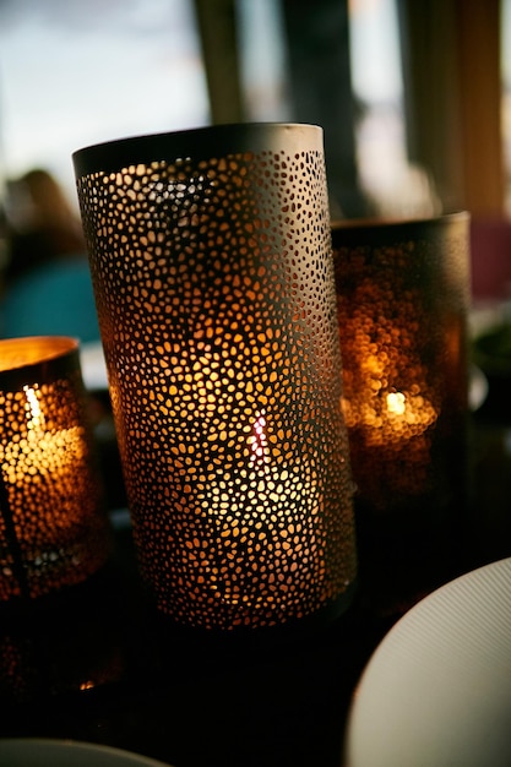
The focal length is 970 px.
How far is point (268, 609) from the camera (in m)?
0.418
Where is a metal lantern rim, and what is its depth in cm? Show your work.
Location: (191, 145)
Opposite edges: (71, 157), (321, 128)
Apparent size = √((321 - 71)² + (157 - 128)²) = 252 px
Actual size ≈ 9.6 cm
Distance from the camera = focal length · actual size / apparent size = 970 · 9.6 / 252 = 37.0 cm
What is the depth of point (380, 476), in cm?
49.5
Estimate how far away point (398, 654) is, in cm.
35.0
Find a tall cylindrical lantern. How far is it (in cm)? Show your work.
Location: (224, 370)
Opposite edges: (191, 131), (261, 627)
Apparent size = √((261 - 191)² + (627 - 131)²) = 501 px
Actual size ≈ 20.5 cm
Distance from the camera = focal length · actual size / apparent size = 970 · 20.5 / 501 = 39.7 cm
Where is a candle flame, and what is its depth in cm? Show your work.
Location: (259, 439)
Opposite edges: (259, 460), (261, 411)
Apparent size = √((261 - 259)² + (460 - 411)²) = 49 px
Actual size ≈ 2.0 cm
Distance from the camera = focal length · actual size / apparent size = 970 · 2.0 / 49 = 39.6 cm
